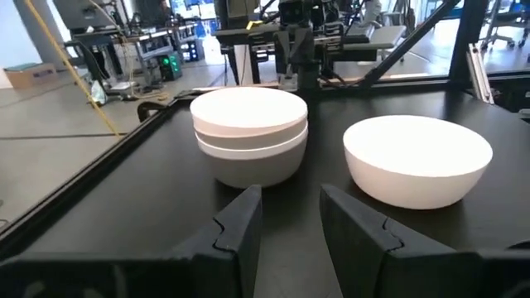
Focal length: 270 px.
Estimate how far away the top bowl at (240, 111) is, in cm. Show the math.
True span ≈ 14.7 cm
Edges: (190, 111), (306, 111)
Span in the image = 306 − 190 = 116 px
Depth = focal length × true span ÷ span in the image = 270 × 14.7 ÷ 116 = 34.2 cm
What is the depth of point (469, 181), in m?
0.267
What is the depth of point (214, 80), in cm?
452.3
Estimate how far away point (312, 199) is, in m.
0.340
